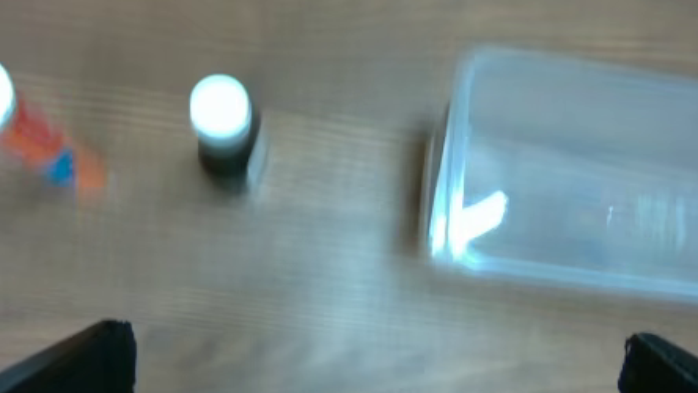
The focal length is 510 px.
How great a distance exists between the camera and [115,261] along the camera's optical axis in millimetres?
347

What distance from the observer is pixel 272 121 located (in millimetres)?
380

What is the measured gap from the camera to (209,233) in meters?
0.358

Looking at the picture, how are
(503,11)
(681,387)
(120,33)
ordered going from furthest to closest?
(503,11) → (120,33) → (681,387)

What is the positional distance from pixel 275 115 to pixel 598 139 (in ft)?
0.853

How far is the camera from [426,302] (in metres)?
0.362

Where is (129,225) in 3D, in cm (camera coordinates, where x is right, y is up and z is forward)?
(-14.7, -1.9, 35.3)

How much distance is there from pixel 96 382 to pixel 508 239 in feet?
1.092

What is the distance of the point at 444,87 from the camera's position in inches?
15.83

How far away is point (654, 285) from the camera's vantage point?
0.382m

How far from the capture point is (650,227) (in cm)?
39.3

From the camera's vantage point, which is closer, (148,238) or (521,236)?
(148,238)

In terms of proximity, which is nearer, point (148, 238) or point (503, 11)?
point (148, 238)

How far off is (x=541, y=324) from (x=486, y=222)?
8.3 centimetres

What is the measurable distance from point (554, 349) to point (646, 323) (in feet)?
0.259

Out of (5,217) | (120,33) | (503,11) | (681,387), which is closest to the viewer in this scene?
(681,387)

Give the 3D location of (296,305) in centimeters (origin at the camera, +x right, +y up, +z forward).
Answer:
(-3.5, -7.3, 35.2)

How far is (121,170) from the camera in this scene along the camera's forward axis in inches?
14.22

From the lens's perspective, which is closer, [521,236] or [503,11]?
[521,236]

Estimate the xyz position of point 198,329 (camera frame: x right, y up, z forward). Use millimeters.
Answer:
(-97, -86, 343)

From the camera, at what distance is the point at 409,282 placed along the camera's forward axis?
36.4 centimetres

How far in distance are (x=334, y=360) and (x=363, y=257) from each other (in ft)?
0.236

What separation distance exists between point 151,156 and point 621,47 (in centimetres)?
39.7
